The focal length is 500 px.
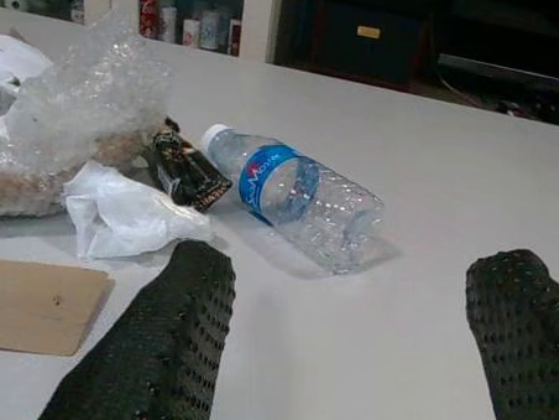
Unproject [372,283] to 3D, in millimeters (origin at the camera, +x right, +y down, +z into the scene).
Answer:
(56, 44, 302)

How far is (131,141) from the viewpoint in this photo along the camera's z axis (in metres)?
0.31

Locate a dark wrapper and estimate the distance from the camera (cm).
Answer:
(184, 167), 33.8 cm

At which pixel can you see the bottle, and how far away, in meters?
(294, 193), 0.311 meters

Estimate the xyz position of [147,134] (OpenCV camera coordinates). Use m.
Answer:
(-0.079, -0.045, 0.312)

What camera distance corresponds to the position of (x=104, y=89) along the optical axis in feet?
0.90

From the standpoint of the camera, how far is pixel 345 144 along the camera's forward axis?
19.70 inches

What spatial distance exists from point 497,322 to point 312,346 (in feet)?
0.55

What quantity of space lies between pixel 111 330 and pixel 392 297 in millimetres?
238

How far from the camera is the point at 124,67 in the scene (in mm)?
275

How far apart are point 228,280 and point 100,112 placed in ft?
0.69

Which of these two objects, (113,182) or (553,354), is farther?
(113,182)

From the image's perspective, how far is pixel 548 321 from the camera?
0.232 ft

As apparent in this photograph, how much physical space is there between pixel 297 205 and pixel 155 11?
1042 millimetres

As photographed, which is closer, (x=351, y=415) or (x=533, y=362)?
(x=533, y=362)

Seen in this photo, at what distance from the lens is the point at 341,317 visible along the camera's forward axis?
26.9cm

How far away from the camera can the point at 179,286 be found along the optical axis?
8.0 centimetres

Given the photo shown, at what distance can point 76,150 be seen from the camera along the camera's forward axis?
28.6cm

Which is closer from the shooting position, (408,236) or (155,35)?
(408,236)
